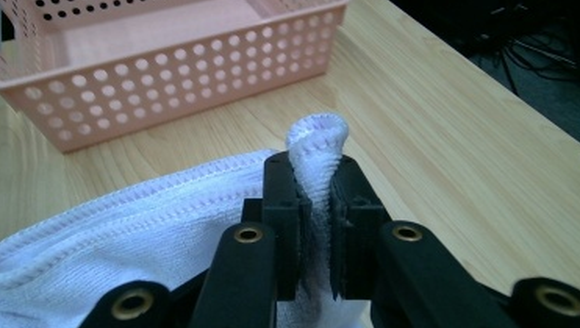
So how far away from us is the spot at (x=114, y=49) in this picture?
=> 14.6 inches
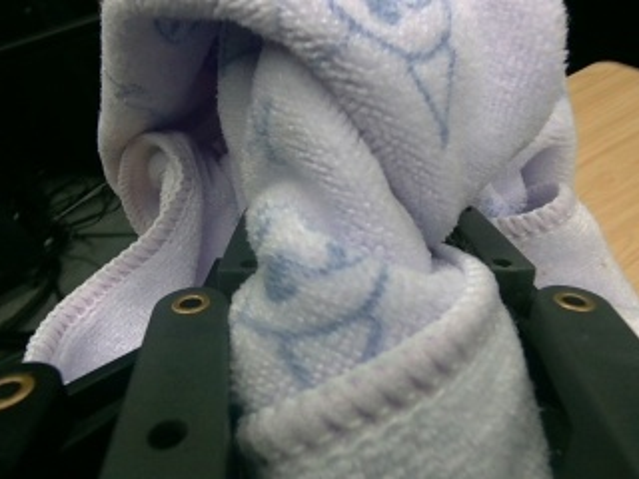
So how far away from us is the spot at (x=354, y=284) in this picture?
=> 2.6 inches
